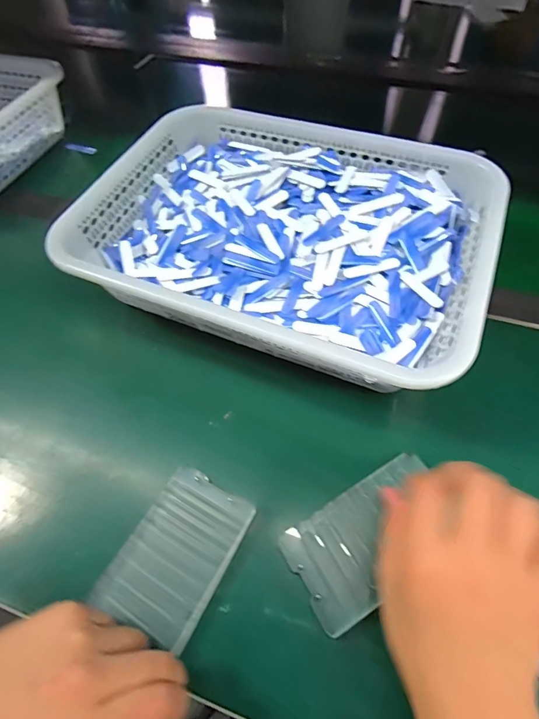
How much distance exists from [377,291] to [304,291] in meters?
0.07

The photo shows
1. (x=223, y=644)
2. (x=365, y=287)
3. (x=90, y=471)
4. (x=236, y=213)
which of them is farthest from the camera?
(x=90, y=471)

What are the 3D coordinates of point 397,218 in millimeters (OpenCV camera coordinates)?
(121, -133, 365)

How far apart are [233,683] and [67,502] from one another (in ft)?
2.99

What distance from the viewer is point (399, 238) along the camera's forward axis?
14.17 inches

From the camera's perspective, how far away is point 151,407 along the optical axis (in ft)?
3.42

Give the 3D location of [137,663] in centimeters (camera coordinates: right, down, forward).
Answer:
(-7.1, 16.5, 21.0)

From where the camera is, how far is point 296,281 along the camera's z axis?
354 mm

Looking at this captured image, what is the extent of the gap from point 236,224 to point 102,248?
13.4 cm

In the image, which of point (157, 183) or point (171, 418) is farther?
point (171, 418)

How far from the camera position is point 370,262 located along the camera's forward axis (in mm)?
356

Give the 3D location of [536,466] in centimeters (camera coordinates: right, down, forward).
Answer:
(21.5, 8.6, 31.1)

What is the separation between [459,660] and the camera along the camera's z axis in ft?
0.59

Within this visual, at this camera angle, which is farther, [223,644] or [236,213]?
[236,213]

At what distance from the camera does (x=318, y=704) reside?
23.7 cm

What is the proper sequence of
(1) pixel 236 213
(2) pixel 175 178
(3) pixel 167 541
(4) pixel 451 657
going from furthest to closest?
1. (2) pixel 175 178
2. (1) pixel 236 213
3. (3) pixel 167 541
4. (4) pixel 451 657

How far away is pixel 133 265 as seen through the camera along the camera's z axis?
37.2cm

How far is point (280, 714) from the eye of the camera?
235 millimetres

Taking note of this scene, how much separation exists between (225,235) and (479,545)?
0.32 meters

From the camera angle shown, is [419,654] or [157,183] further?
[157,183]

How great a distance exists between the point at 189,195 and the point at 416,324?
0.27 m

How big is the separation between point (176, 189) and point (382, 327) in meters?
0.27

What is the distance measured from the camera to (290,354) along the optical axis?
0.33 meters
